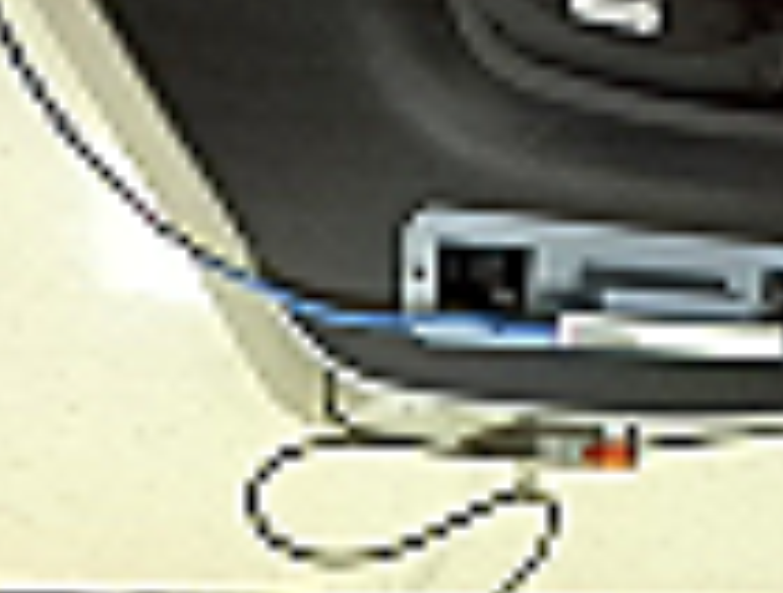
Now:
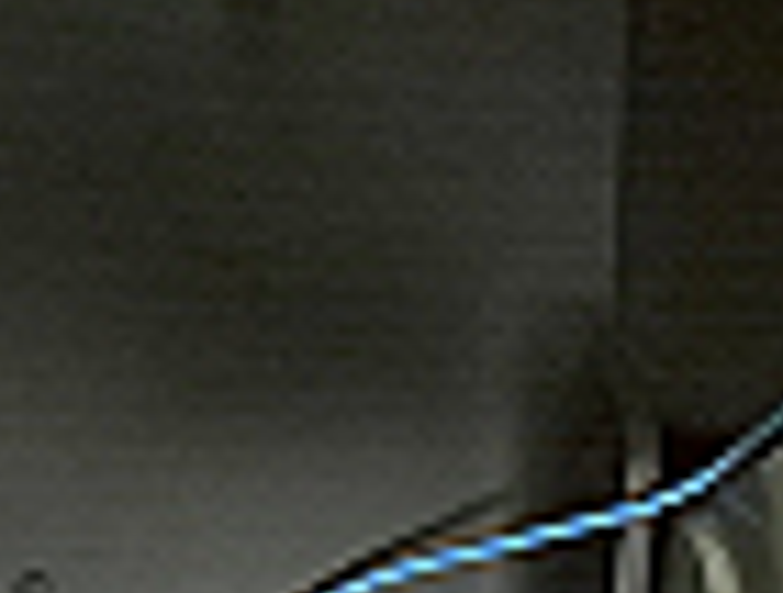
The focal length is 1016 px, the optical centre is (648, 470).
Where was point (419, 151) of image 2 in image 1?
out of view
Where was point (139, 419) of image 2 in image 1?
out of view
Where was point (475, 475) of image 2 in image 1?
out of view
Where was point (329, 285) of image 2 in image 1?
out of view
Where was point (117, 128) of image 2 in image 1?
out of view
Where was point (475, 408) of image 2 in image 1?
out of view
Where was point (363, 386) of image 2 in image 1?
out of view
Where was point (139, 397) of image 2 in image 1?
out of view
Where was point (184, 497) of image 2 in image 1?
out of view
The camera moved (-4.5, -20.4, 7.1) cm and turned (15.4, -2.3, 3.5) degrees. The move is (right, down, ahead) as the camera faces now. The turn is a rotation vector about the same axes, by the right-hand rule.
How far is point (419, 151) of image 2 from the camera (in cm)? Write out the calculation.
Match in image 1: out of view, so can't triangulate
Depth ≈ 34.6 cm
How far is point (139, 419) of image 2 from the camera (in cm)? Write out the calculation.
Match in image 1: out of view, so can't triangulate
Depth ≈ 31.0 cm
